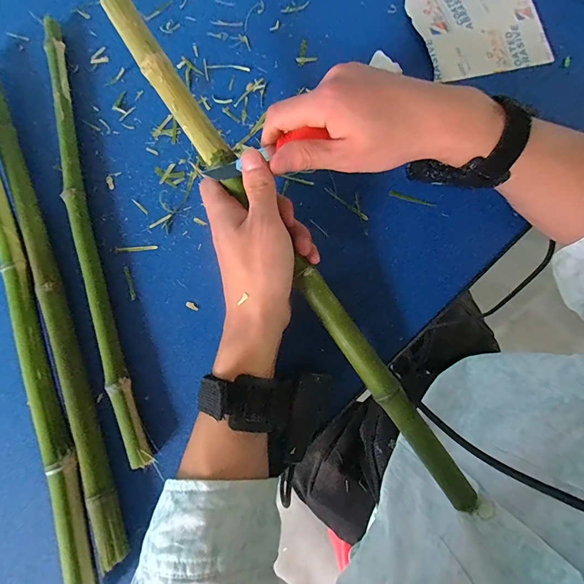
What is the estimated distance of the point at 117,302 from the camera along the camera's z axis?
30.9 cm

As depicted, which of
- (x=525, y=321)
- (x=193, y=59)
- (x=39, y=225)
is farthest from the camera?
(x=525, y=321)

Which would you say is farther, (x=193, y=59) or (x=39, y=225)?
(x=193, y=59)

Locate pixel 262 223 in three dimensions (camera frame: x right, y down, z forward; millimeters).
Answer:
(-22, -50, 239)

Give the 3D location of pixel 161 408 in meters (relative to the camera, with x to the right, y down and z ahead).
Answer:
(-0.112, 0.100, 0.293)

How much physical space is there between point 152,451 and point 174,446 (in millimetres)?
17

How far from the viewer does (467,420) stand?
1.358 ft

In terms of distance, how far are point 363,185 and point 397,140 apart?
90 millimetres

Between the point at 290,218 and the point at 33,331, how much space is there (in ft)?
0.789

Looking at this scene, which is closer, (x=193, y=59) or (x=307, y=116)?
(x=307, y=116)

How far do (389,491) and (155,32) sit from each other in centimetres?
59.6

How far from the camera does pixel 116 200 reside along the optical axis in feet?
1.094

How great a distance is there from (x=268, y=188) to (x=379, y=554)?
15.45 inches

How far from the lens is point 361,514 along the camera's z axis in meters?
0.504

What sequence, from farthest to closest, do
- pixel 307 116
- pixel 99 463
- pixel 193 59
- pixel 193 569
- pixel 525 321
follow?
pixel 525 321
pixel 193 59
pixel 99 463
pixel 307 116
pixel 193 569

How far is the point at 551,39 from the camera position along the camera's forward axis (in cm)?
37.7

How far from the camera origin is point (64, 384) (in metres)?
0.280

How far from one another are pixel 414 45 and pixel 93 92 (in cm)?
36.3

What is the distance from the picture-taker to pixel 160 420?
0.289 meters

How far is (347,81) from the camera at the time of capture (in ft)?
0.778

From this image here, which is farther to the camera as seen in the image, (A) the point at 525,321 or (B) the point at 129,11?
(A) the point at 525,321

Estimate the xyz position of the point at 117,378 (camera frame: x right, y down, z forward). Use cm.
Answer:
(-14.6, 7.1, 28.4)

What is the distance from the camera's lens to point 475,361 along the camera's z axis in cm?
46.9
